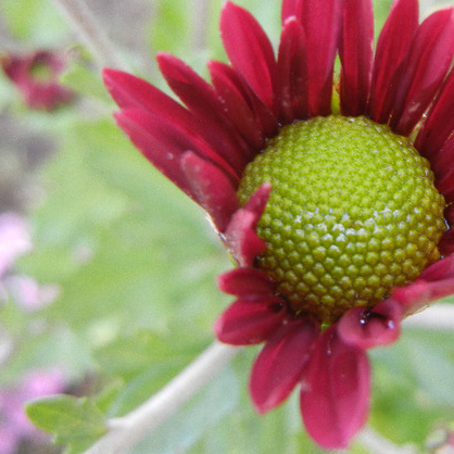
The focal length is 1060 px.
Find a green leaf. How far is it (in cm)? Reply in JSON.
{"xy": [67, 417], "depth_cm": 9.6}
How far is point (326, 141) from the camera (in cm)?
10.2
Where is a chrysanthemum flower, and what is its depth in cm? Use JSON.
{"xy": [362, 176], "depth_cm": 9.9}
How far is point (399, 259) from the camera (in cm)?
9.7
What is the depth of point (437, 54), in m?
0.097
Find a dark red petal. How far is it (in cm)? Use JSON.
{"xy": [318, 10], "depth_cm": 9.5}
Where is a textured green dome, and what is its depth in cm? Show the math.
Position in the image: (343, 213)
Endpoints: (328, 117), (358, 304)
Size in pixels = √((358 − 328)² + (304 − 117)²) = 189 px
Actual size ≈ 1.7 cm
Distance from the camera = focal length × actual size ÷ size in pixels = 1060 × 1.7 ÷ 189 = 9.5 cm
